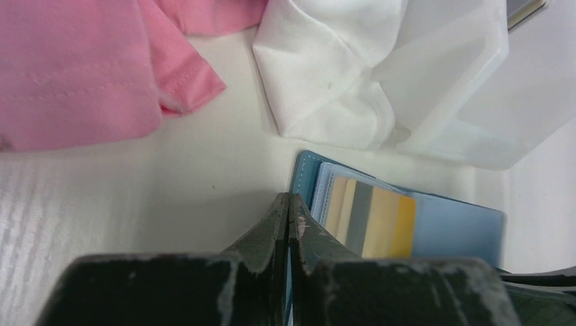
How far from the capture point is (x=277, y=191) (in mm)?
151

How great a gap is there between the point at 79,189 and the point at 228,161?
0.059 m

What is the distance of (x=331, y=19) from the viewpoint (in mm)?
133

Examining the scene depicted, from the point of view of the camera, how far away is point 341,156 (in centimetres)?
17.5

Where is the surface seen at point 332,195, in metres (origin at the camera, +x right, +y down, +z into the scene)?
(0.021, 0.017, 0.157)

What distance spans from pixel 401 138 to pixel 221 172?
0.379 feet

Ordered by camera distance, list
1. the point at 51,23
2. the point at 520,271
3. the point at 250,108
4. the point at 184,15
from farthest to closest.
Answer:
the point at 520,271 → the point at 250,108 → the point at 184,15 → the point at 51,23

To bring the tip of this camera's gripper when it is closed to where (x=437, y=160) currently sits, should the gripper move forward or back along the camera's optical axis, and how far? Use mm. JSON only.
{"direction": "forward", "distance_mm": 77}

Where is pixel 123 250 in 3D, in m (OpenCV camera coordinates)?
(-0.066, 0.034, 0.113)

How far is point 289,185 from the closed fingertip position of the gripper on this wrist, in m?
0.009

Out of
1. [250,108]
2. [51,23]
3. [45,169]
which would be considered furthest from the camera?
[250,108]

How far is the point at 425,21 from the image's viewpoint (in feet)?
0.524

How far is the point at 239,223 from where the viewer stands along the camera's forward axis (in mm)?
139

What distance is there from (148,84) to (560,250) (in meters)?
0.455

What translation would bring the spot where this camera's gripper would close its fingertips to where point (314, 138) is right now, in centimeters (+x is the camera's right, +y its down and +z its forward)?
(1.4, -3.2, 1.2)

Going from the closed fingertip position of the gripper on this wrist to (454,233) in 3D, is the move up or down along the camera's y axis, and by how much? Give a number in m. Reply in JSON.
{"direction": "down", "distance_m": 0.029}

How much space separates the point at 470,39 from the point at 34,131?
173 mm

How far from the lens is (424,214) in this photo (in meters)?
0.189

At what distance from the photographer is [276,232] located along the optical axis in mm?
93

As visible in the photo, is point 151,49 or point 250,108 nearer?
point 151,49

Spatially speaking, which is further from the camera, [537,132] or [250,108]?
[537,132]

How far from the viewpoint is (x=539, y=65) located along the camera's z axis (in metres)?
0.200

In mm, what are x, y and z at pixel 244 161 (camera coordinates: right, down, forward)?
(-23, -1, 142)

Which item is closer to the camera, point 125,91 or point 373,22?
point 125,91

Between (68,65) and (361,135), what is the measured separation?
13.6 cm

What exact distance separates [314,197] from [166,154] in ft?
0.244

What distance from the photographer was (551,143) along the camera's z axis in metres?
0.351
